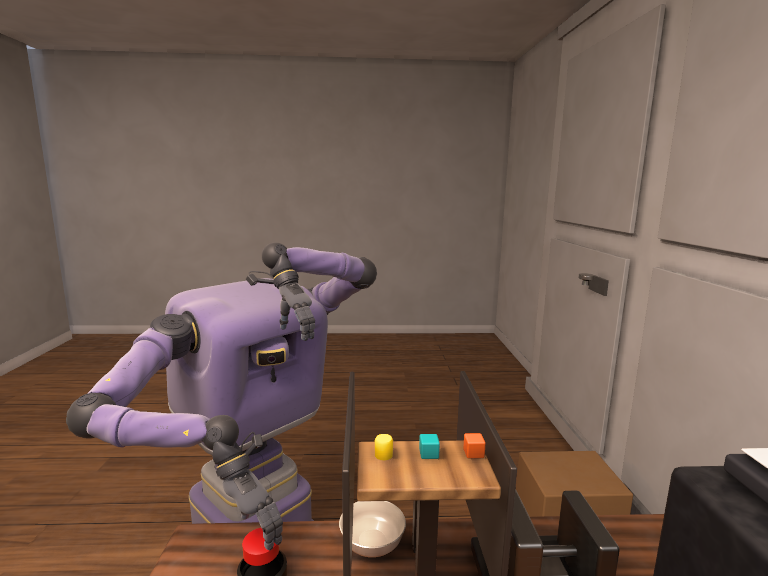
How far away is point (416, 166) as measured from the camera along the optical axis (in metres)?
4.390

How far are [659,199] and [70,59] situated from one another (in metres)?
4.868

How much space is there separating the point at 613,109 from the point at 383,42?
220.1cm

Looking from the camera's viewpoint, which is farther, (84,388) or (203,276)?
(203,276)

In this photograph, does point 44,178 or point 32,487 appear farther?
point 44,178

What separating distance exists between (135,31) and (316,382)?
3.543 m

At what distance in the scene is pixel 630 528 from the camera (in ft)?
3.504

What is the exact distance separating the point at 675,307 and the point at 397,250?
3.018 metres

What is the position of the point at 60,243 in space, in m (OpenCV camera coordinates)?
(-3.205, -0.441, 4.408)

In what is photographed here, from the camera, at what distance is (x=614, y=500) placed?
186.1 centimetres

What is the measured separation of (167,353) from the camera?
3.749 feet

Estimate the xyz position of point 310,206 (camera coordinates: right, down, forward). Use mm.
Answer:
(-732, -812, 4433)

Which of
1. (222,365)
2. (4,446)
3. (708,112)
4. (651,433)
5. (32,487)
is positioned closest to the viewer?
(222,365)

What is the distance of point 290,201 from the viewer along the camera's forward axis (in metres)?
4.413

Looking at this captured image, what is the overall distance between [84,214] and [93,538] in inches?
134.78

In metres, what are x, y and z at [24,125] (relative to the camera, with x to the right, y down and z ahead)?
(-3.112, -1.407, 3.851)

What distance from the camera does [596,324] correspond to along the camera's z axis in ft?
7.769

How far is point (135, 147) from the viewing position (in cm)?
423.8

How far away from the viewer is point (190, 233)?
174.85 inches

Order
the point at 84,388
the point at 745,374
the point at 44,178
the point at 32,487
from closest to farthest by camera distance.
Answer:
the point at 745,374 < the point at 32,487 < the point at 84,388 < the point at 44,178

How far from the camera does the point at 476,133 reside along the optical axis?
4.344 metres

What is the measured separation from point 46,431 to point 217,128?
9.389 ft

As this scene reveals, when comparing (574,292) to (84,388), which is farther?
(84,388)
